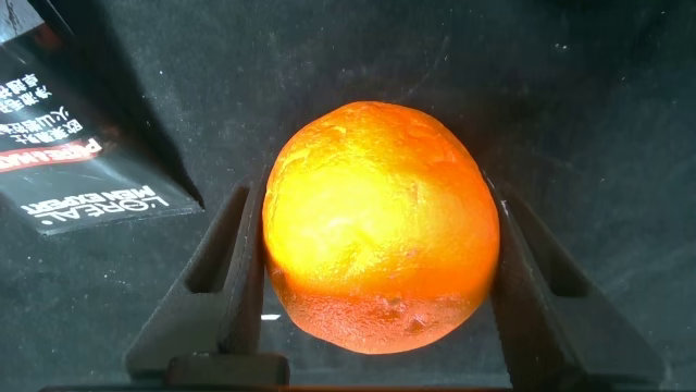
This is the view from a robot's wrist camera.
Q: Tell me the distance between the orange located at <380, 222> and the point at <470, 21>. Give it in millimeters.
A: 80 mm.
Q: Who's farther from the camera here, the point at <127, 309> or the orange located at <380, 222>?
A: The point at <127, 309>.
Q: So how far away from us is the point at <345, 96> in this picture? Give it in millimeters.
A: 128 mm.
Q: How far away does the point at <463, 305> sit from the point where this was shot? Give it in millimeters.
A: 90 mm.
Q: From the camera, how far is the point at <138, 199>? Give it in millimeters.
A: 143 mm.
Q: Depth estimate for the point at <332, 271>, please. Give it in millimeters.
A: 82 mm.
Q: How far is the point at <322, 86> from me, looking through this camera? Give it in millimeters.
A: 126 mm.
Q: Estimate the distance from the camera to the point at <470, 21>. Give it in millimeters.
A: 114 mm.
